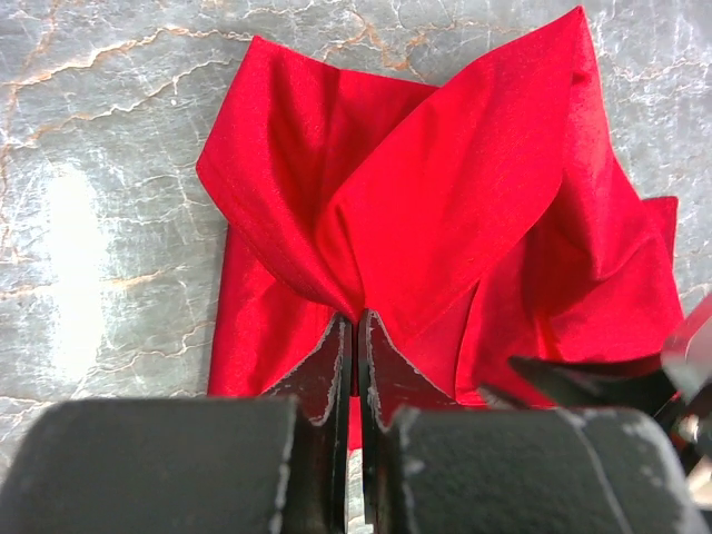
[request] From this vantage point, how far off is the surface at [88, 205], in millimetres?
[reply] From where the picture was taken, the surface at [88, 205] is about 192 mm away.
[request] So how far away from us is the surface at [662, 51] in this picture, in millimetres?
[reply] In camera coordinates, the surface at [662, 51] has a depth of 313 mm.
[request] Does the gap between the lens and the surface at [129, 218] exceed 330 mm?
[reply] No
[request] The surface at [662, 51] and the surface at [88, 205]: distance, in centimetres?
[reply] Measured point to point, the surface at [662, 51] and the surface at [88, 205] are 38.3 cm apart.
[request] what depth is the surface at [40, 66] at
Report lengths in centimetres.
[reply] From the lens, the surface at [40, 66] is about 17.6 cm away.
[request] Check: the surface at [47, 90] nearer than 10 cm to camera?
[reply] No
